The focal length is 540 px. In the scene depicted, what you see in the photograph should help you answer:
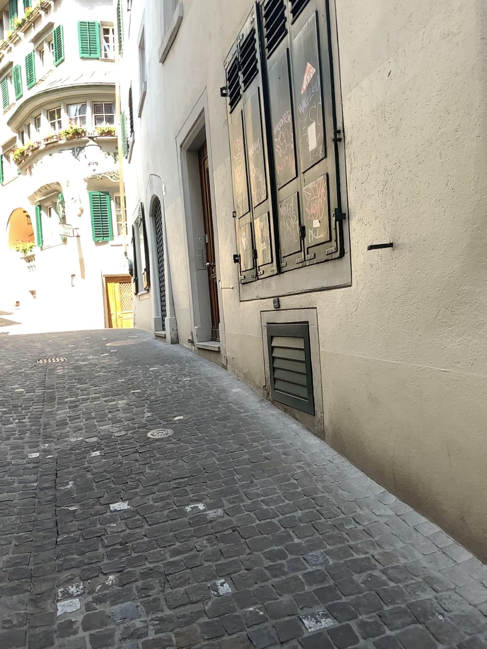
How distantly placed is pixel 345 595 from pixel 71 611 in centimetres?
103

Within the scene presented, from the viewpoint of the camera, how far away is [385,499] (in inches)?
106

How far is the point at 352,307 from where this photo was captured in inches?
118

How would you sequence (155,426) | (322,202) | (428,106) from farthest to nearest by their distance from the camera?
1. (155,426)
2. (322,202)
3. (428,106)

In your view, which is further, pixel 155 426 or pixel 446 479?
pixel 155 426

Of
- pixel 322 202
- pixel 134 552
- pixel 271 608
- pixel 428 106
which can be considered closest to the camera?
pixel 271 608

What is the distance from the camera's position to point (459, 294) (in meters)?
2.12

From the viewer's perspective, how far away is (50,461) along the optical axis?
11.5ft

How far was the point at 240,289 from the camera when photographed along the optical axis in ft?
16.3

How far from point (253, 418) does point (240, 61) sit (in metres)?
2.95

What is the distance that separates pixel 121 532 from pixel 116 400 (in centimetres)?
235

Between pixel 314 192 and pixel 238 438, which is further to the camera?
pixel 238 438

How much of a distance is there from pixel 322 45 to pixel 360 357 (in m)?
1.78

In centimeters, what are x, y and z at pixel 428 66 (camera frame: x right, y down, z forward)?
(73, -102, 216)

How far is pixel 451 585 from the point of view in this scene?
79.8 inches

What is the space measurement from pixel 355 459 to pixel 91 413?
2.38 metres

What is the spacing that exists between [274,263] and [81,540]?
2360mm

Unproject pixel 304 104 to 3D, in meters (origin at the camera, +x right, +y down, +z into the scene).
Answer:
(0.37, -1.36, 3.36)

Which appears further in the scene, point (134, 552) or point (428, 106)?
point (134, 552)

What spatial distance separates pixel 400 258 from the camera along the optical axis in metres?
2.48

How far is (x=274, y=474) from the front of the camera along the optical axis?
3078 mm

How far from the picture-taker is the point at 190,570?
7.29ft

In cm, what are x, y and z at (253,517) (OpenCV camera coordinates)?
(4, 94, 261)
